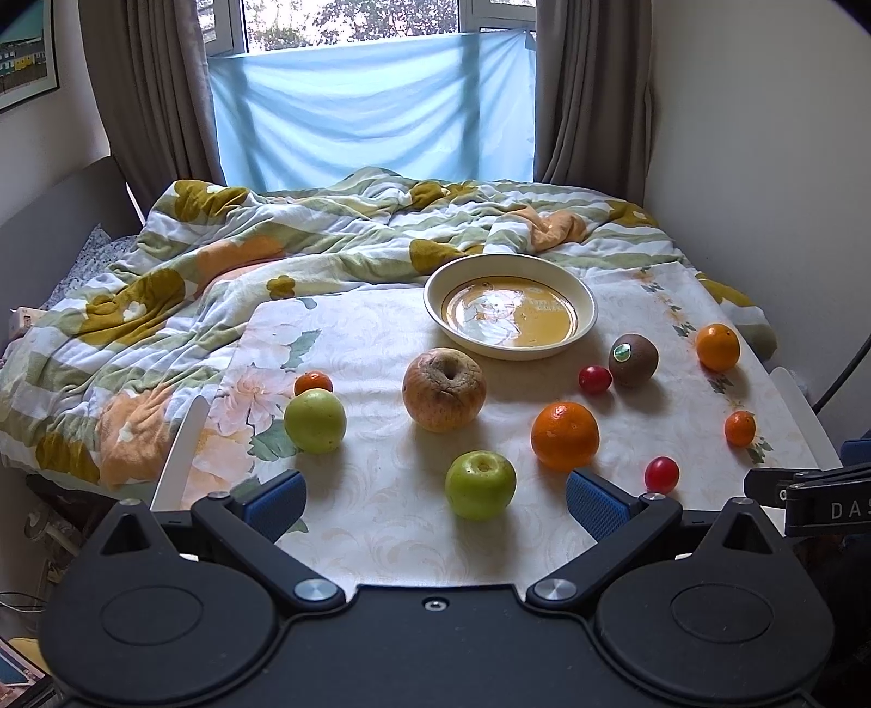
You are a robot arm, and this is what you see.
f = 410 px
<question>Suppose the image were accidentally flipped horizontally. Would the small orange at x=313, y=382 then show up to the left or right of the wrinkled apple at x=444, y=390?</question>
<answer>Right.</answer>
<question>If a robot misplaced the kiwi at x=632, y=359 onto the small orange at x=313, y=382's location, which direction in the image fixes it, right or left?</question>
<answer>Right.</answer>
<question>A mislabeled point sits on the kiwi at x=632, y=359 although it was supposed to mark the wrinkled apple at x=444, y=390. Is the mistake an offset to the right or left?</question>
<answer>Right.</answer>
